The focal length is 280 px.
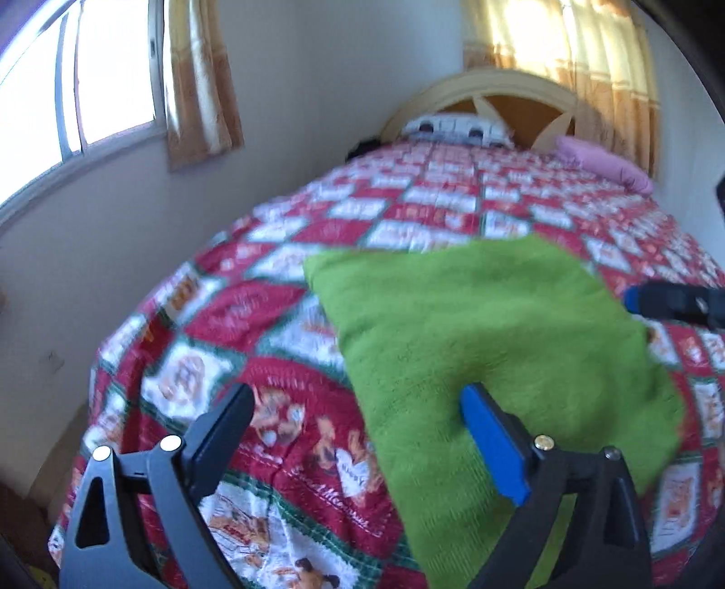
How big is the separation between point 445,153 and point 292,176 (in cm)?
104.8

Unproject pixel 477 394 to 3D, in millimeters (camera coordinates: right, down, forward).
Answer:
(47, 33, 95)

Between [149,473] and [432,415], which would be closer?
[149,473]

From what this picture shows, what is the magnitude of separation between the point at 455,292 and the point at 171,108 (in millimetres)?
1257

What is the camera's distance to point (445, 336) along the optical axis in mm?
142

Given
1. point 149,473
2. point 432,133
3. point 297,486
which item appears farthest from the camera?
point 432,133

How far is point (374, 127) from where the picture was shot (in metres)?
1.59

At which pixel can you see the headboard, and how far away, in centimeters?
(498, 94), 112.5 centimeters

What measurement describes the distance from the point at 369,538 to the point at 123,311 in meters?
1.16

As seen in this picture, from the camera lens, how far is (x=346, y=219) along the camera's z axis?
0.40 metres

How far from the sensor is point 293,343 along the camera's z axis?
215 mm

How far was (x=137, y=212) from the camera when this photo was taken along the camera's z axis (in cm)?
79.6

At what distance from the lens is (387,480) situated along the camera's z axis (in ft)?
0.34

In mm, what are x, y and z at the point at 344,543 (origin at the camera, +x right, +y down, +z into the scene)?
(-5, 125, 109)

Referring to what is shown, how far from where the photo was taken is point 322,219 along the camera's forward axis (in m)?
0.41

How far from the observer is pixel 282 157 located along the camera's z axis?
144.0 cm

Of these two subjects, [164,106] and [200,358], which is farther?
[164,106]

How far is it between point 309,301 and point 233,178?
49.13 inches
